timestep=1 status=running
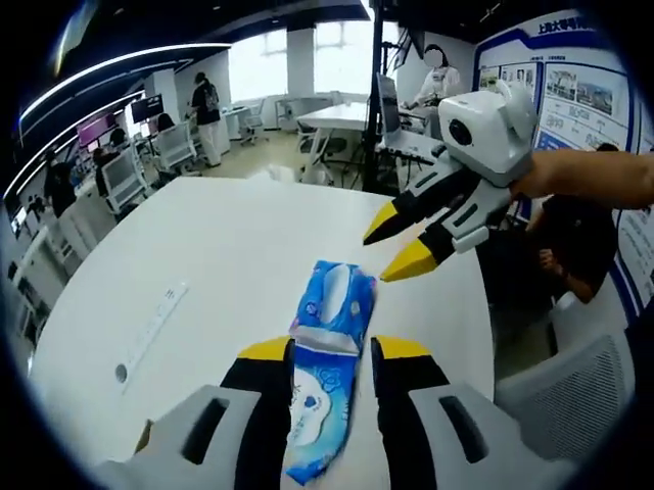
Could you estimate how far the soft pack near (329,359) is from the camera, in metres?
It's roughly 0.24m from the lens.
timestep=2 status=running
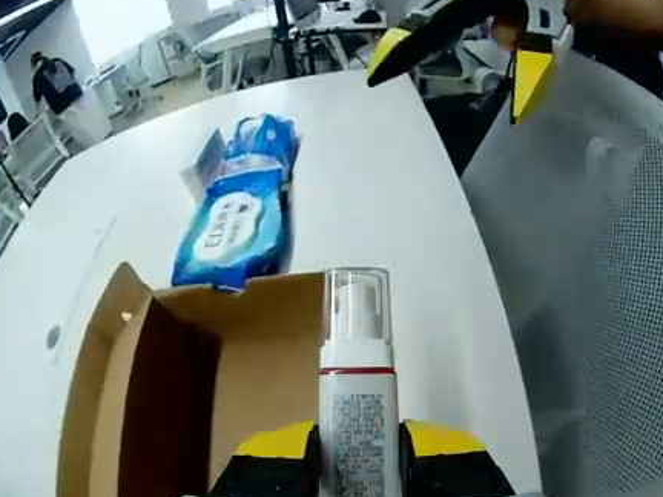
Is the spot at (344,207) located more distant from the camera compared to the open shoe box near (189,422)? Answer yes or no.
Yes.
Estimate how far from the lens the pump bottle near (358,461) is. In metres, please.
About 0.09m.
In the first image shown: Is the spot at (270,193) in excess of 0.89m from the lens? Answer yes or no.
No.
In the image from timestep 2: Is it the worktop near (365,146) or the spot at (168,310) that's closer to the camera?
The spot at (168,310) is the nearer one.
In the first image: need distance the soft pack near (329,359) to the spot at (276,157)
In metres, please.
About 3.39m.
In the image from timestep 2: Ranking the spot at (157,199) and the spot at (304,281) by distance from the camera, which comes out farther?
The spot at (157,199).
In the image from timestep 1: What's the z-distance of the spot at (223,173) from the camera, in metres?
2.84m, roughly.
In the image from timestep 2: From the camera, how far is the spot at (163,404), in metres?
Its depth is about 0.21m.
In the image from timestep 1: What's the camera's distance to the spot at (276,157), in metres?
3.15m from the camera.
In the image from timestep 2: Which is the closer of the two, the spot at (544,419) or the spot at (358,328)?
The spot at (358,328), I think.
